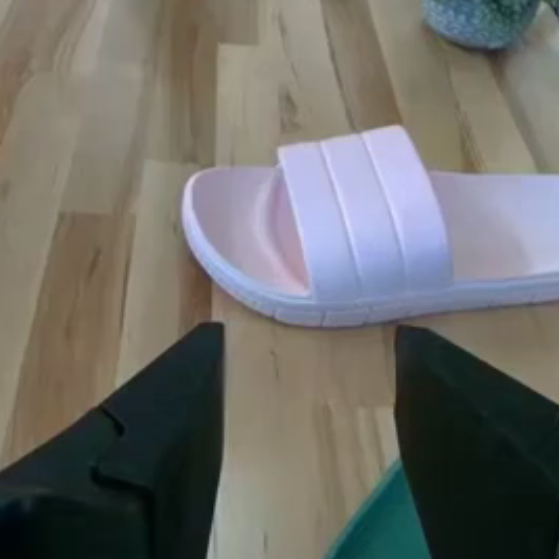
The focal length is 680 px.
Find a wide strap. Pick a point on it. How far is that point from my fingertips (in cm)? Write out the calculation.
Where the fingertips would meet: at (321, 359), depth ~ 11.0 cm
Wide strap: at (367, 212), depth ~ 33.5 cm
Ahead = object depth - fingertip depth = 33.5 - 11.0 = 22.5 cm
Right of the fingertips ~ 4.4 cm
Down from the fingertips ~ -3.3 cm
Total distance = sqrt(ahead**2 + right**2 + down**2) = sqrt(22.5**2 + 4.4**2 + (-3.3)**2) = 23.2 cm
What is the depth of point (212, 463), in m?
0.09
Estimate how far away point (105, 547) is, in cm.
4.9
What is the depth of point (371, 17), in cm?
58.3
